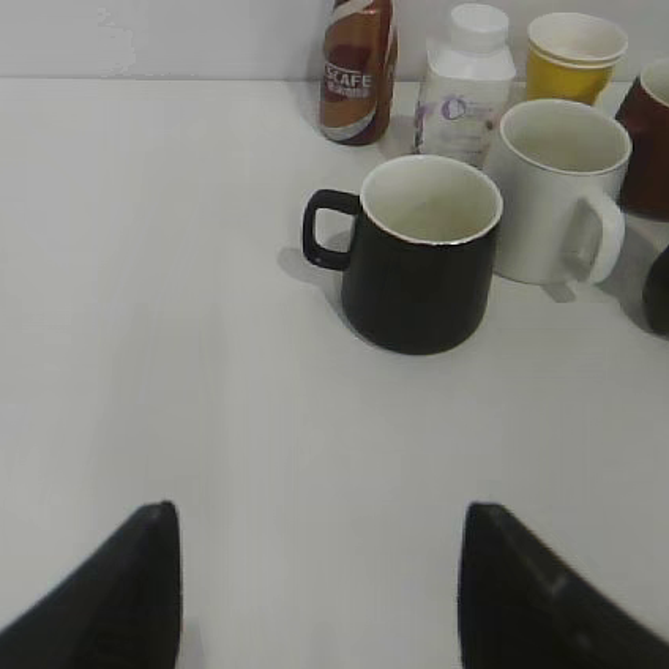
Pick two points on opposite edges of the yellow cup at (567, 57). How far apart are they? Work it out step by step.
True size ≈ 6.2 cm
Edges: (527, 54), (617, 61)
Size in pixels = √((617 - 527)² + (61 - 54)²) = 90 px
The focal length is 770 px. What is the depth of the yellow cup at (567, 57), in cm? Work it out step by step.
Depth = focal length · true size / size in pixels = 770 · 6.2 / 90 = 53.0 cm
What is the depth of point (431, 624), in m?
0.349
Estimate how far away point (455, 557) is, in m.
0.371
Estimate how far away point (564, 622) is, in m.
0.083
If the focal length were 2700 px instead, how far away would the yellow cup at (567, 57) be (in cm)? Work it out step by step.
Depth = focal length · true size / size in pixels = 2700 · 6.2 / 90 = 186.0 cm
